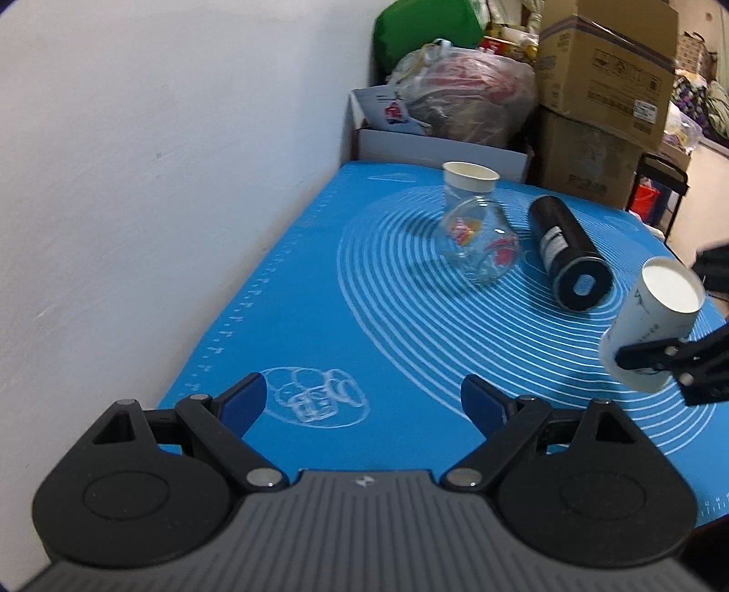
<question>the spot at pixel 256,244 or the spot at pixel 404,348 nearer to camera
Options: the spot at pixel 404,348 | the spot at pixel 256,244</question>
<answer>the spot at pixel 404,348</answer>
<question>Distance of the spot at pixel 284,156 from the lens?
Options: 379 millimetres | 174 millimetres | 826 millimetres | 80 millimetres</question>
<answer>379 millimetres</answer>
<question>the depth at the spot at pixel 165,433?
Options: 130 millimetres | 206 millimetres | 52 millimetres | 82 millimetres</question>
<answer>82 millimetres</answer>
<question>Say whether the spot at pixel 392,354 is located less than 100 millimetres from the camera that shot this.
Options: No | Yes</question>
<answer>No</answer>
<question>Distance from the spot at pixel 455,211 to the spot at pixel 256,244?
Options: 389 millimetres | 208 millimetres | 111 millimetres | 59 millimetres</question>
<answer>208 millimetres</answer>
